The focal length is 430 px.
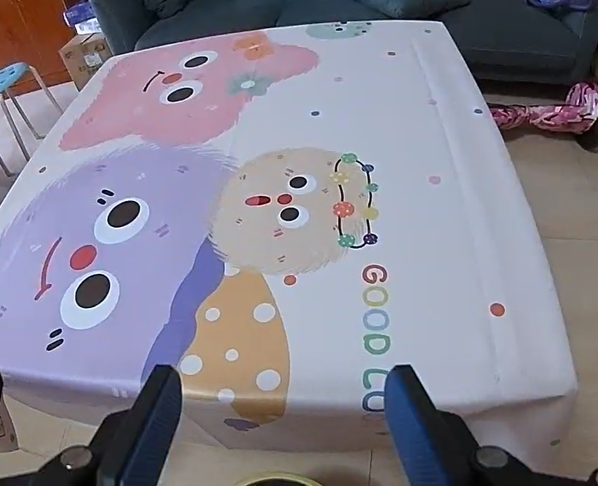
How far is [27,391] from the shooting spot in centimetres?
35.4

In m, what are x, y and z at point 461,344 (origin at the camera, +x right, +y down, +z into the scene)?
(0.125, 0.076, 0.304)

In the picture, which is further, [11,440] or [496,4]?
[496,4]

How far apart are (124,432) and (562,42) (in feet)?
5.852

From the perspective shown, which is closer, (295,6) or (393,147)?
(393,147)

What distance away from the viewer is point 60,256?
41.7 centimetres

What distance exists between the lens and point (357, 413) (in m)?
0.290

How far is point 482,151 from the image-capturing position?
441mm

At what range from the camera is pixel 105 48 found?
1939 millimetres

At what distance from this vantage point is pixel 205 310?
352mm

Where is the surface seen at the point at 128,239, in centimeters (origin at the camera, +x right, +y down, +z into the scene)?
(-17.6, -0.5, 41.8)

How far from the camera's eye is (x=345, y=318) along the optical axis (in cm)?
33.2

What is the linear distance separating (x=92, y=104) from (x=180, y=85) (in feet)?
0.537

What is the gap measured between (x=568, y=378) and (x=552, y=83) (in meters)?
1.593

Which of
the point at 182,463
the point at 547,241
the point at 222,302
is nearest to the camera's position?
the point at 222,302

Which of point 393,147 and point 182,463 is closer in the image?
point 393,147

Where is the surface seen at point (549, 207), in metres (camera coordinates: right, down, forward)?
(0.819, -0.122, 1.228)

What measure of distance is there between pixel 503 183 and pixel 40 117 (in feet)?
8.176

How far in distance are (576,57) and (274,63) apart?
1.388 metres

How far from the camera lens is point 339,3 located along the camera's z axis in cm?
148.4

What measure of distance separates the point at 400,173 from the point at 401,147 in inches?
1.71

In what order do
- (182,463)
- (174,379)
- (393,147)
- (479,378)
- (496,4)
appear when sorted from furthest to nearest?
1. (496,4)
2. (182,463)
3. (393,147)
4. (479,378)
5. (174,379)

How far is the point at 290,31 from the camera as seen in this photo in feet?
2.318
